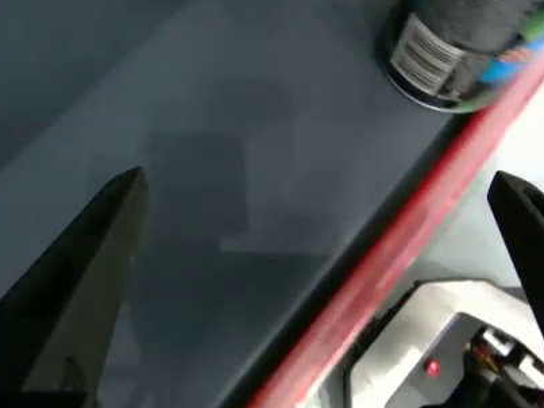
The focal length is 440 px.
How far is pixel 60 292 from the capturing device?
0.090m

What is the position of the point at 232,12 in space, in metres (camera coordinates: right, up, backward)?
(-0.020, 0.095, -0.222)

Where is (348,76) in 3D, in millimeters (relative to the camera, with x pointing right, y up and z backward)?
(37, 61, -211)

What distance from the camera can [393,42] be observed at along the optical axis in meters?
0.195

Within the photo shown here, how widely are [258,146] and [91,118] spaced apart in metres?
0.078

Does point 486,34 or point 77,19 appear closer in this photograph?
point 486,34

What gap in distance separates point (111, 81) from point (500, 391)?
98.2cm

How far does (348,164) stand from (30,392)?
0.157 metres

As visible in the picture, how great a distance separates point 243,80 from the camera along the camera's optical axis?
0.693ft

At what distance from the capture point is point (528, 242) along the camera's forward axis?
10.7 centimetres

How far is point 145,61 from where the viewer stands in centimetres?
21.5

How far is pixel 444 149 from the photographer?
0.671 ft

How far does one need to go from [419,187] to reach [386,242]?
0.101 feet

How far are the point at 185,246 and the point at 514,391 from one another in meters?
0.961

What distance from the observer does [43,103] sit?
20.9 cm

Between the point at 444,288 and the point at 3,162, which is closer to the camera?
the point at 3,162

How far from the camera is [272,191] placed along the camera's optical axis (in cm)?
19.6

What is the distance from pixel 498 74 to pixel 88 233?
16.7 centimetres

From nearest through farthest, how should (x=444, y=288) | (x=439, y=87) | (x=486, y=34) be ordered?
(x=486, y=34), (x=439, y=87), (x=444, y=288)

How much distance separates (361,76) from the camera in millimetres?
211

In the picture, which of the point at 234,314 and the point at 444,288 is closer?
the point at 234,314

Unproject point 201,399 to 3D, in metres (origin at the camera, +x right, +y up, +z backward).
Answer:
(-0.027, -0.075, -0.172)

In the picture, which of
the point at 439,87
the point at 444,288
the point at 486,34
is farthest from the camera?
the point at 444,288
